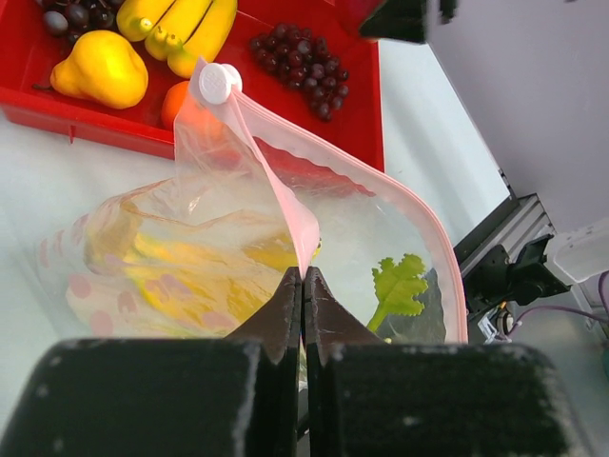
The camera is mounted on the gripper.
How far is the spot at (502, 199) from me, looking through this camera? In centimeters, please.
about 77.3cm

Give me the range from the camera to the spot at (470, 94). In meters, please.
about 0.828m

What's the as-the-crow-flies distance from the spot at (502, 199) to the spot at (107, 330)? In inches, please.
about 29.6in

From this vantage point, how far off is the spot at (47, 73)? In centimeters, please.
about 39.0cm

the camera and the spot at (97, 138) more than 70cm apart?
nope

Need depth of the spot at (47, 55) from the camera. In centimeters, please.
about 39.2cm

